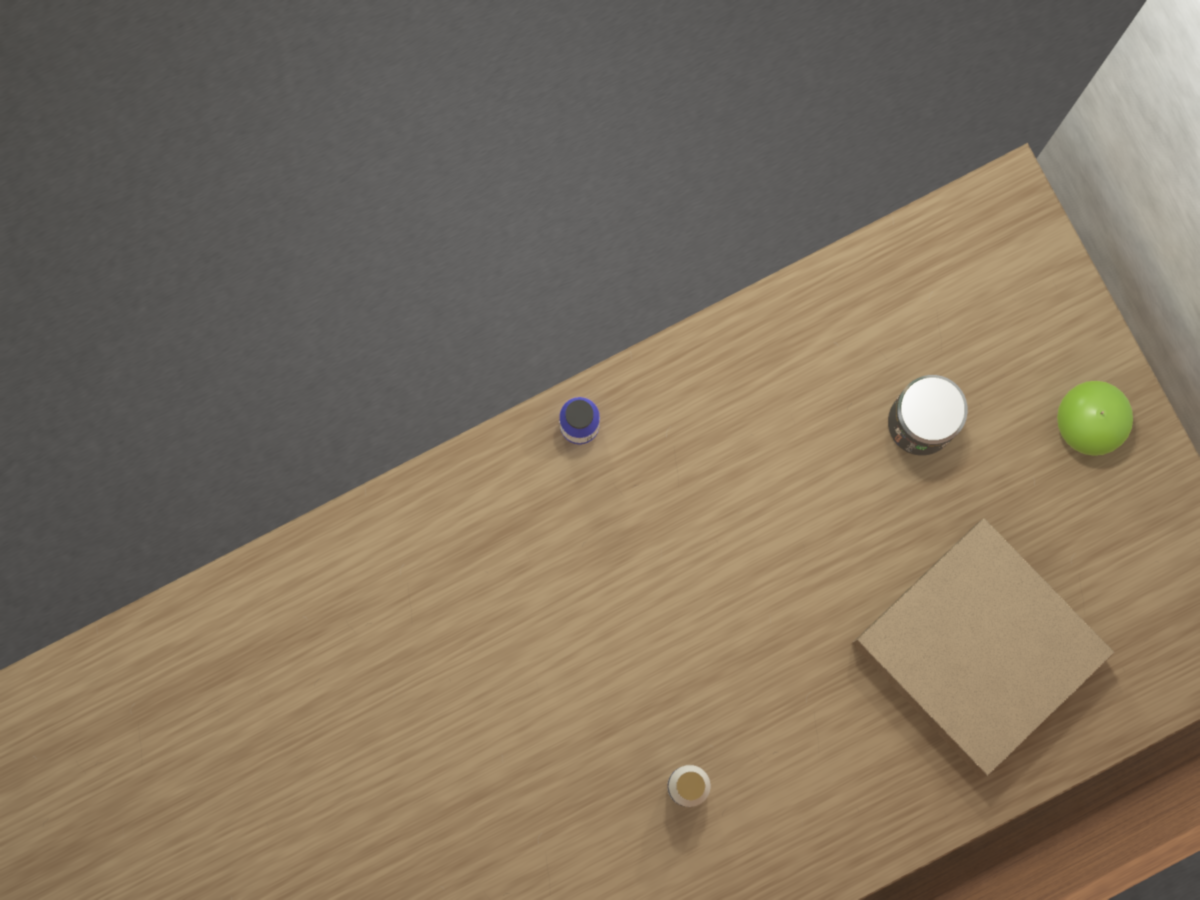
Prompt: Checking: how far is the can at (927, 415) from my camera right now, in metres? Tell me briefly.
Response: The can at (927, 415) is at a depth of 2.99 metres.

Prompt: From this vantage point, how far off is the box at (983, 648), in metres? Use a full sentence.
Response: The estimated depth of the box at (983, 648) from the camera is 3.00 metres.

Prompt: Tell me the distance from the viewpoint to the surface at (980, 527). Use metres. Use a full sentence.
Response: The camera is separated from the surface at (980, 527) by 3.02 metres.

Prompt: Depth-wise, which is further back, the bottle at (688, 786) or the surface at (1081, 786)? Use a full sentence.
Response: From the camera's viewpoint, the farther of the bottle at (688, 786) and the surface at (1081, 786) is the surface at (1081, 786).

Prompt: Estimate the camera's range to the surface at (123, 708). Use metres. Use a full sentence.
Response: The picture puts the surface at (123, 708) at a depth of 3.06 metres.

